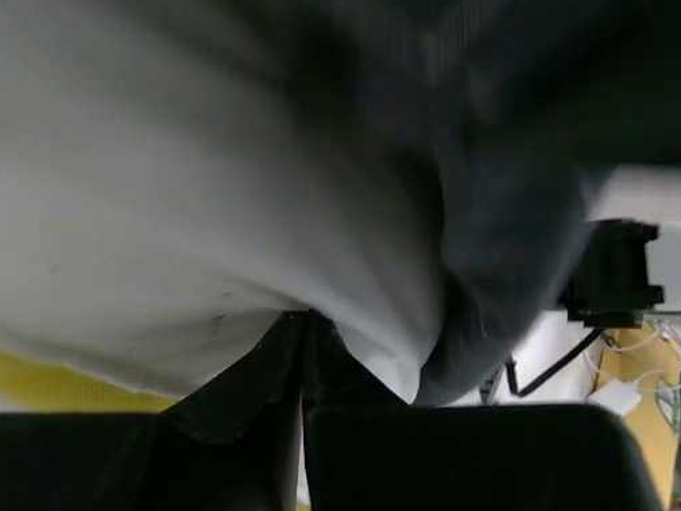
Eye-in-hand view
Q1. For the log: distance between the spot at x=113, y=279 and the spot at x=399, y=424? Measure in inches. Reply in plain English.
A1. The vector from the spot at x=113, y=279 to the spot at x=399, y=424 has a length of 4.6 inches.

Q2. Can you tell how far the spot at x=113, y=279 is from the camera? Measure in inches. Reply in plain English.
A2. The spot at x=113, y=279 appears at a camera distance of 5.2 inches.

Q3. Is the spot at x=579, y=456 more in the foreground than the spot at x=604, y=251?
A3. yep

